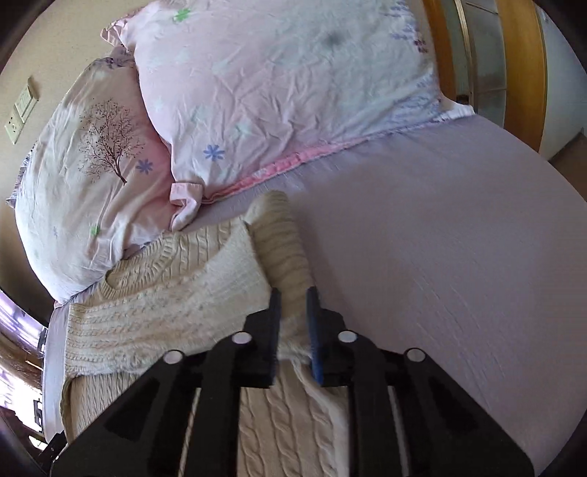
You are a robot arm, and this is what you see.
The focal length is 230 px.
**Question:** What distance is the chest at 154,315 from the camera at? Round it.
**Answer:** 8 inches

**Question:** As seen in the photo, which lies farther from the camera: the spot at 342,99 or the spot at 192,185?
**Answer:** the spot at 192,185

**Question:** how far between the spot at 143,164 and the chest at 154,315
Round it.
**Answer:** 8 inches

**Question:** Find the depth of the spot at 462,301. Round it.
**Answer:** 5 inches

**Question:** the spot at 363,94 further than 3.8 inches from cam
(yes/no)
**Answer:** yes

